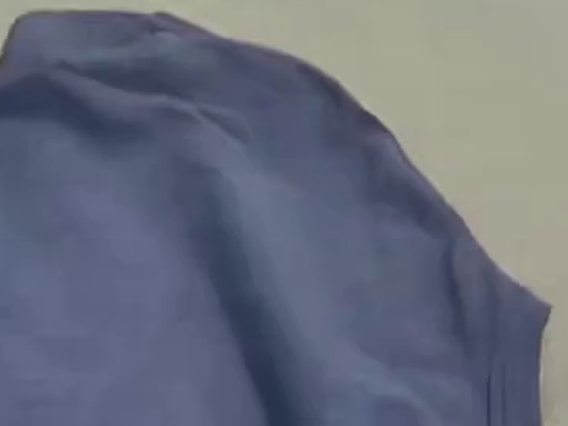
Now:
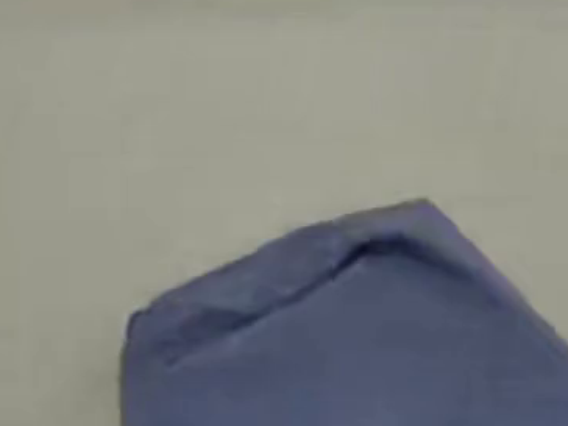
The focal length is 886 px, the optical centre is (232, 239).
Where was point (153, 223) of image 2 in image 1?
hidden
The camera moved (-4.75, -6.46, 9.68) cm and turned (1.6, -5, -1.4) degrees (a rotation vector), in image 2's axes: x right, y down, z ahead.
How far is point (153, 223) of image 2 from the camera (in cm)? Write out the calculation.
In image 1: hidden, so can't triangulate
Depth ≈ 40.8 cm
